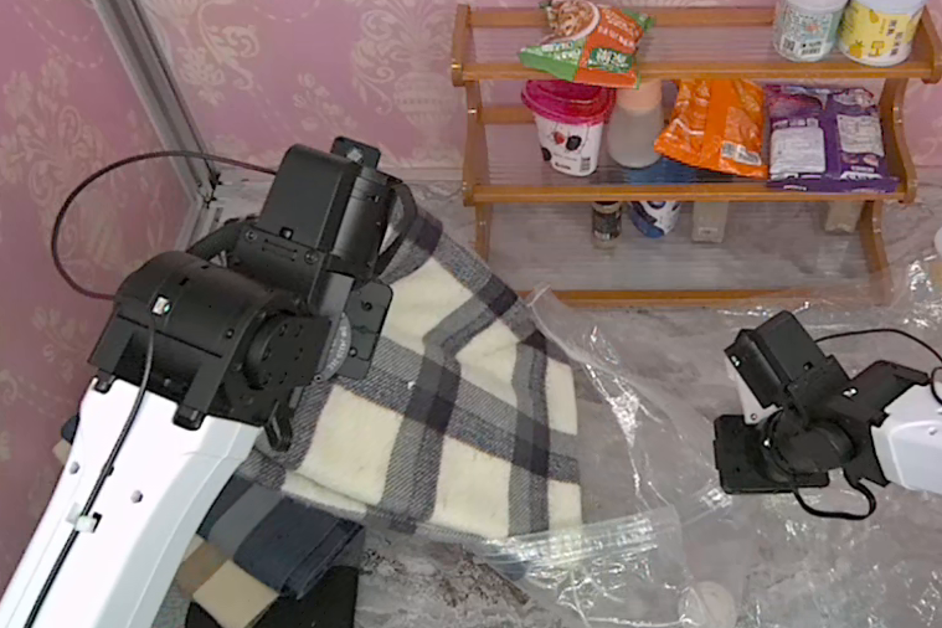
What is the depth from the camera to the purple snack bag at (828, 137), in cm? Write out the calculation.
Actual size: about 12.7 cm
Edges: (770, 137), (885, 137)
Size in the image = 885 - 770 = 115 px
Focal length: about 920 px
Depth = focal length * actual size / size in the image = 920 * 12.7 / 115 = 101.6 cm
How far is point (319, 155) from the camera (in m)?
0.48
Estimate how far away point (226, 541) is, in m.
0.83
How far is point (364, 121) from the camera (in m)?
1.20
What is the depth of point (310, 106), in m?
1.18
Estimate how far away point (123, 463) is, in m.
0.40
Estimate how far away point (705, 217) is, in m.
1.10
